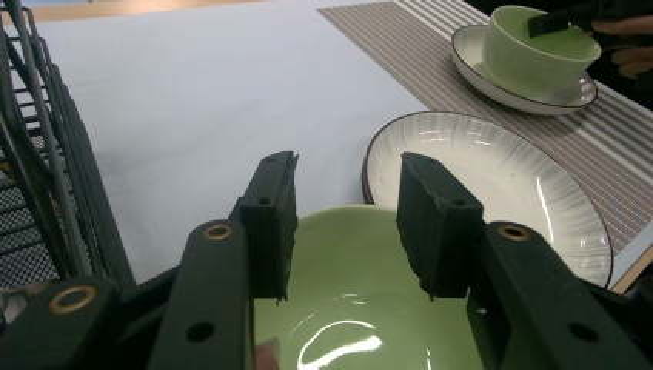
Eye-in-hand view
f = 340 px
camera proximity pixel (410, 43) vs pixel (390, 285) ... Pixel (390, 285)
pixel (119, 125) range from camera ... 27.9 centimeters
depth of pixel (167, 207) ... 23.8 centimeters
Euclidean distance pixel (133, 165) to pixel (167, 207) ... 5.0 centimeters
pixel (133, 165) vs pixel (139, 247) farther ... Pixel (133, 165)
